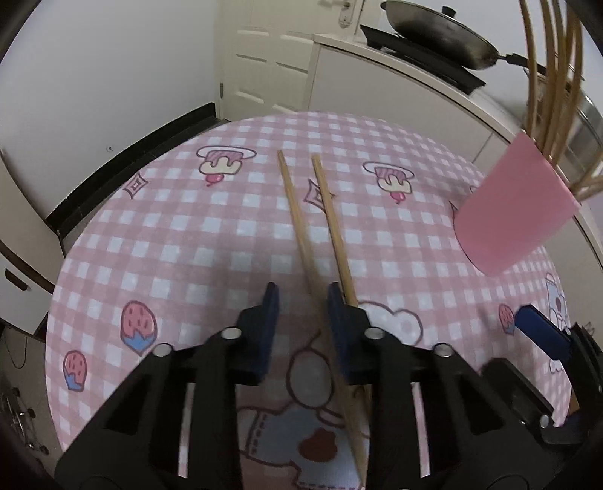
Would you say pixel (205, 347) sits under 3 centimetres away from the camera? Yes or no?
No
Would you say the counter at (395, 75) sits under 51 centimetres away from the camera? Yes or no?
Yes
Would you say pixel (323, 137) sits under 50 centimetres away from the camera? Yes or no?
Yes
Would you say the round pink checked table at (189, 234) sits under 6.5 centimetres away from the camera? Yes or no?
No
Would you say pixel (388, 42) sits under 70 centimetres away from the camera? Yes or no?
Yes
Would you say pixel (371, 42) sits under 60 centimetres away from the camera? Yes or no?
Yes
